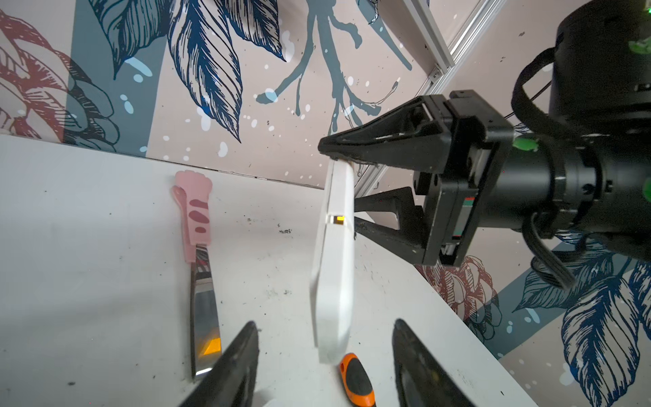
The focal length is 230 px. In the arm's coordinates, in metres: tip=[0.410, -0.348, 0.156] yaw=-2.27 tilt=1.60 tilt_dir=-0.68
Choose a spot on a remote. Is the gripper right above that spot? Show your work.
Remote: at (335, 268)
Going straight down, the gripper lands at: (322, 331)
Error right in the picture ≈ -0.009 m (measured parallel to the ground, though from here the point appears right of the landing spot)
Error up in the picture ≈ 0.007 m
Picture right, in the arm's axes = (cos(yaw), sin(yaw)) = (cos(-2.27), sin(-2.27)) = (-0.644, -0.765)
Picture up, in the arm's axes = (-sin(yaw), cos(yaw)) = (0.765, -0.644)
Move = error right · picture right + error up · picture up = -0.009 · (-0.644, -0.765) + 0.007 · (0.765, -0.644) = (0.011, 0.002) m
Target = tip + move = (0.410, -0.348) + (0.011, 0.002) = (0.421, -0.346) m
Distance to move = √(0.011² + 0.002²) = 0.011 m
Lined up (within 0.02 m)? 0.011 < 0.02, so yes
